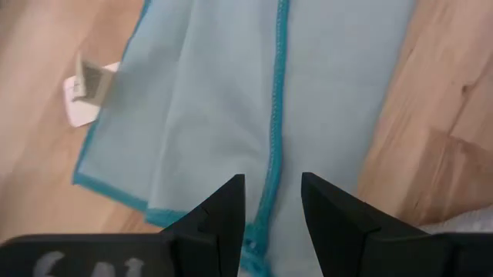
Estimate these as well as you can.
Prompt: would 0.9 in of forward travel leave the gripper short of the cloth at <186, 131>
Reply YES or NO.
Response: YES

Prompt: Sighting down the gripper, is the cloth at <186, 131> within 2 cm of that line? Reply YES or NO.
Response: NO

